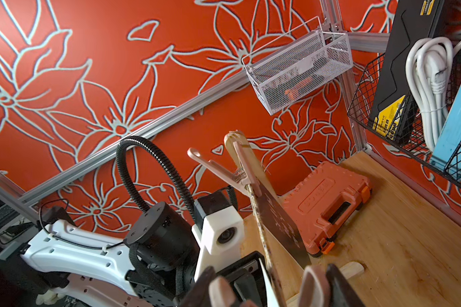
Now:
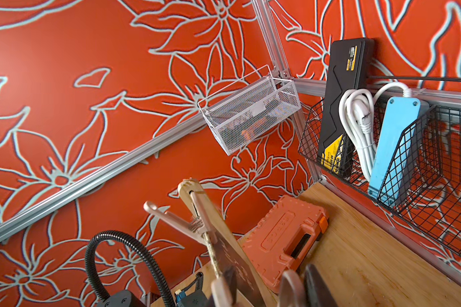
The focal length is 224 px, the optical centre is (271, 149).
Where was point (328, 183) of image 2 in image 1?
[374, 153]
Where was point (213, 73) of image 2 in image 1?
[259, 26]
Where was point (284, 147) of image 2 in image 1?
[328, 111]
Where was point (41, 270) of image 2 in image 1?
[109, 205]
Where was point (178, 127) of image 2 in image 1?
[221, 84]
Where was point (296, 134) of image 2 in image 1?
[343, 98]
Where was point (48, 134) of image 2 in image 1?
[108, 86]
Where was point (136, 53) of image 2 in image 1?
[182, 3]
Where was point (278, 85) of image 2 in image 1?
[328, 41]
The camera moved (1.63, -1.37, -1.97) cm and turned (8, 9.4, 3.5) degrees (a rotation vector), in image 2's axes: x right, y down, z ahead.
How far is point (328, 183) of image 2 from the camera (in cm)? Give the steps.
In image 1: (374, 153)
Lens distortion: small
Without the rotation = (374, 153) rotated by (-8, -9.4, -3.5) degrees = (334, 179)
Disparity in x = 334 − 328 = 6 px, too small to triangulate
Depth ≈ 88.6 cm
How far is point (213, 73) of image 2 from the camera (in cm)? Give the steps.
In image 1: (259, 26)
Lens distortion: small, but non-square pixels can throw off triangulation
Depth ≈ 67.6 cm
